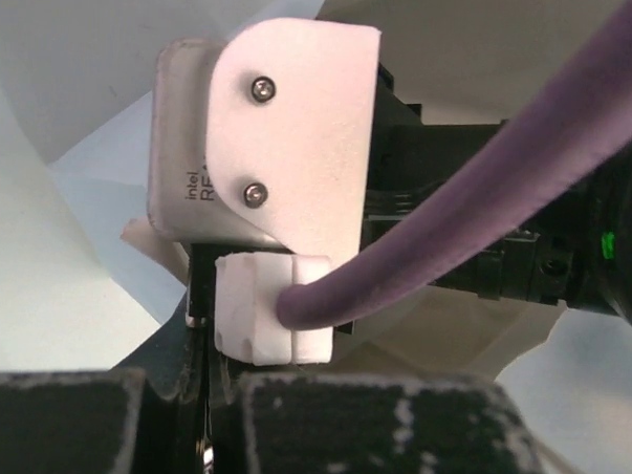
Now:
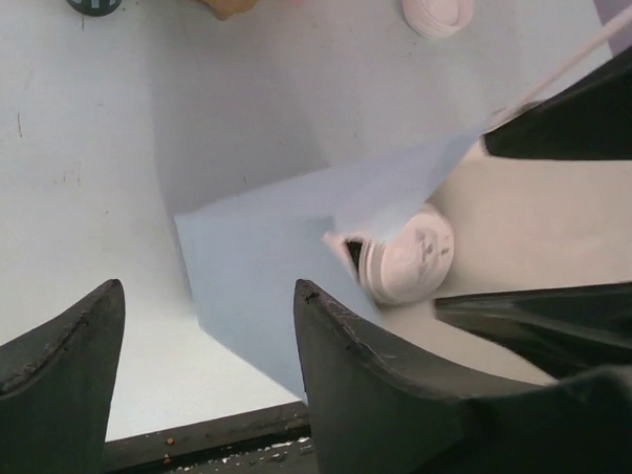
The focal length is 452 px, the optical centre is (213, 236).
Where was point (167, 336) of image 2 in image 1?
[79, 306]
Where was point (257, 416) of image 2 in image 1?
hidden
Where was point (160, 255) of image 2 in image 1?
[38, 217]
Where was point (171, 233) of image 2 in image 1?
[42, 187]
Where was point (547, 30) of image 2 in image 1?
out of view
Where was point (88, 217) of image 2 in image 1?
out of view
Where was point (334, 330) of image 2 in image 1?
on the gripper
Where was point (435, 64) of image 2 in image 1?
out of view
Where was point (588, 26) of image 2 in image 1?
out of view
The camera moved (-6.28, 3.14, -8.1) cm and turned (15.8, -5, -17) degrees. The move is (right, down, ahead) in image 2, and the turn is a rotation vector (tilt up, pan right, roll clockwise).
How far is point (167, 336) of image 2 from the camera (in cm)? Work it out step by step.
In image 1: (79, 306)
Lens distortion: small
Corrected for the turn = (79, 306) rotated by (-15.8, 5, 17) degrees = (79, 397)
Shift in x = 79 - 167 = -88 px
Pixels from centre = 79 - 213 = -134 px
Depth = (focal length · move right - pixels from centre · move ahead) / shift = (452 · (-6.28) - (-134) · (-8.1)) / (-88) = (-2838.56 - 1085.4) / (-88) = -3923.96 / (-88) = 44.6 cm
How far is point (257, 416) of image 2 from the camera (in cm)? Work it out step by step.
In image 1: hidden, so can't triangulate
Depth by eye ≈ 44.9 cm
